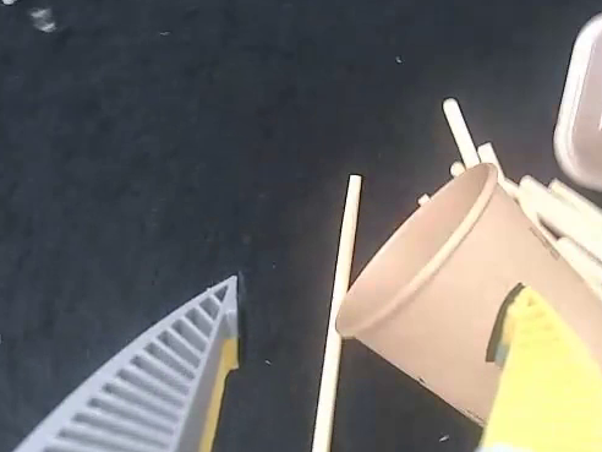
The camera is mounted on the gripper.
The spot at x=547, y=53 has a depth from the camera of 0.23 meters.
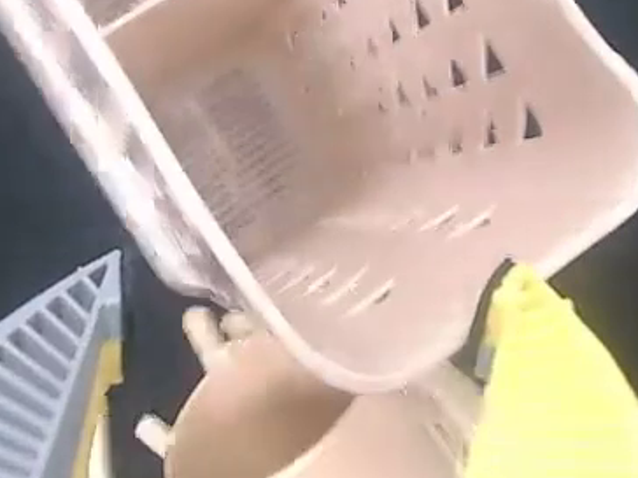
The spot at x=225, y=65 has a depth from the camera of 0.27 meters.
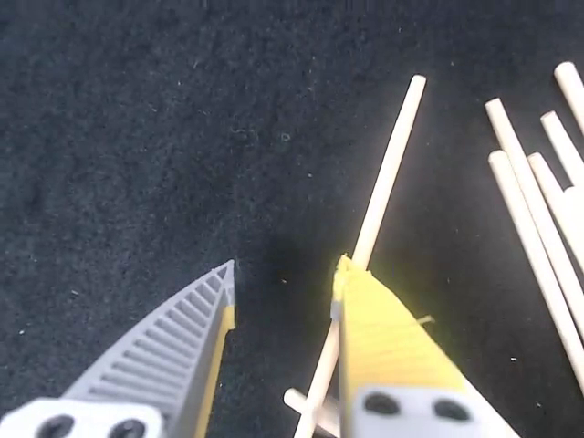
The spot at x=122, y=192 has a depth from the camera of 0.14 meters.
